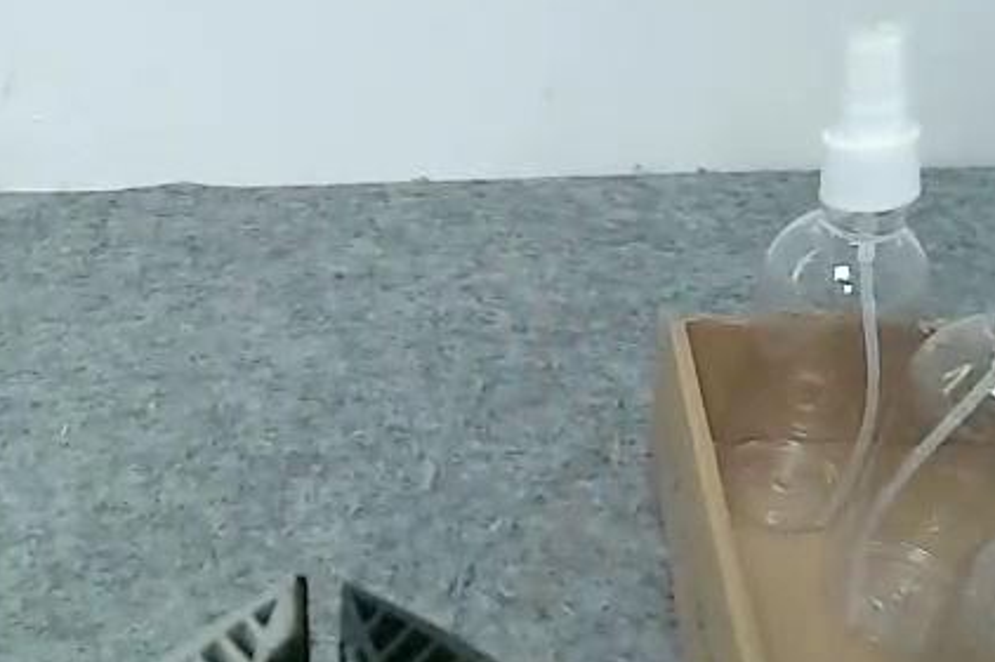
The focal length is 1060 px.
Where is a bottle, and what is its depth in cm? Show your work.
Location: (845, 272)
Edge pixels: (767, 252), (924, 312)
Size in the image = sqrt((924 - 767)^2 + (312 - 252)^2) = 168 px
Actual size: about 4.4 cm
Distance = focal length * actual size / size in the image = 1060 * 4.4 / 168 = 27.8 cm
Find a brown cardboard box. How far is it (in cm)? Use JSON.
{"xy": [736, 608], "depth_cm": 24.6}
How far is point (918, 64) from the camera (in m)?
0.46
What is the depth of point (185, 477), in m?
0.35
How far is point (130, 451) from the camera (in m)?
0.36
